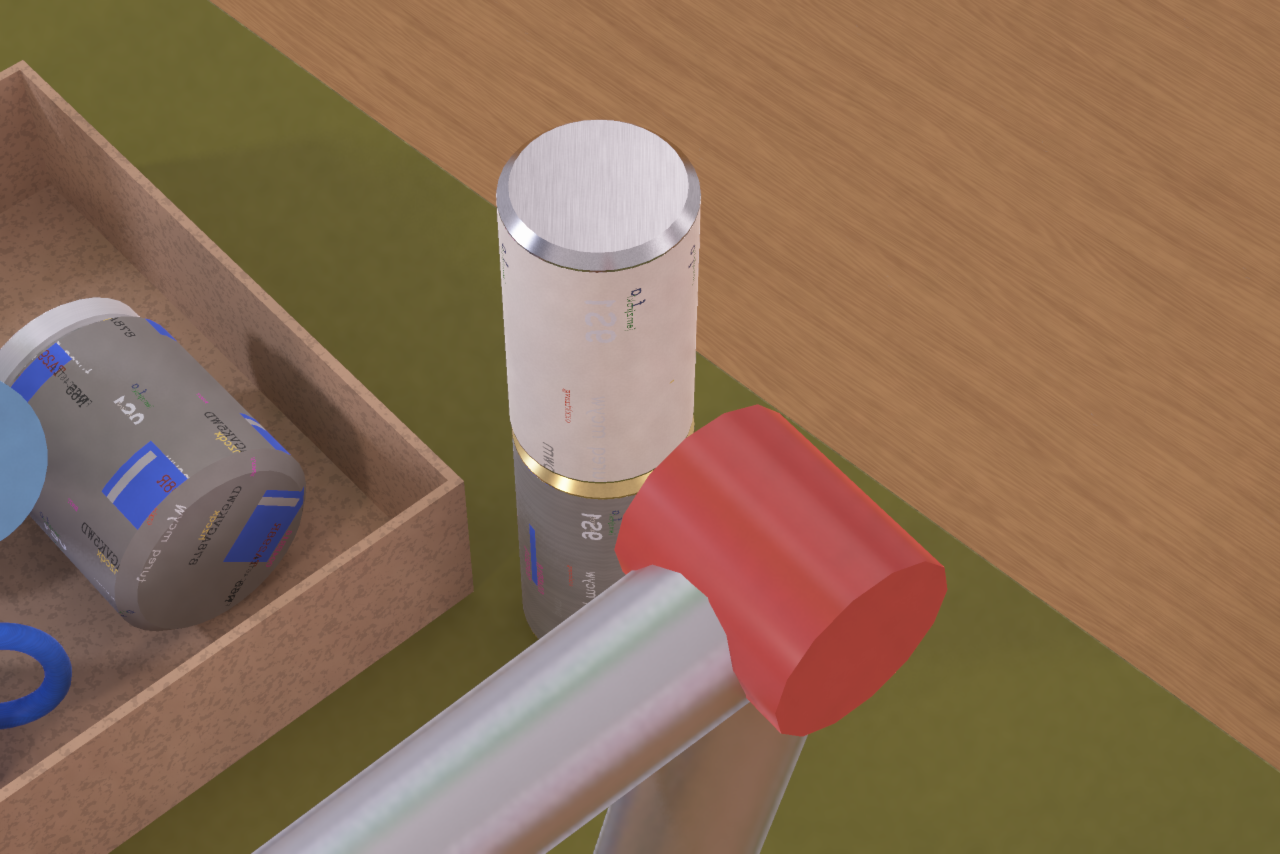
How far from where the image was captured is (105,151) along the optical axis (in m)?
1.04

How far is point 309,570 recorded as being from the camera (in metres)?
1.00

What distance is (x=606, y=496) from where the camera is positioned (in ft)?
2.88

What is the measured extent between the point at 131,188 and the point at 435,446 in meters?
0.17

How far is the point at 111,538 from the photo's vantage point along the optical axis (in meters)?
0.92

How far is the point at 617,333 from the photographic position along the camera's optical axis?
0.81m

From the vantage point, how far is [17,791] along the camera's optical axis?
855 millimetres

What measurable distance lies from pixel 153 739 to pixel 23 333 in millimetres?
175

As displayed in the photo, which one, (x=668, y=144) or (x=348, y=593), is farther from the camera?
(x=348, y=593)

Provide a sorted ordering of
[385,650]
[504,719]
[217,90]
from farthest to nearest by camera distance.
[217,90] → [385,650] → [504,719]

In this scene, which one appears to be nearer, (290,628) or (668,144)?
(668,144)

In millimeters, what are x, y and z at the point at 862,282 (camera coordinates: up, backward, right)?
(115, -1966, 176)

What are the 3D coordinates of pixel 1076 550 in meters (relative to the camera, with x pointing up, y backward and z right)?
(-0.090, -1.811, 0.319)

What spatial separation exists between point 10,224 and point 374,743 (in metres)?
0.32

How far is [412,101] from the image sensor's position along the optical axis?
208.6 centimetres

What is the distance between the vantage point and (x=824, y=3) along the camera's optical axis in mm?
2160

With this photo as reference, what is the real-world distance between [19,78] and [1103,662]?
1.704ft
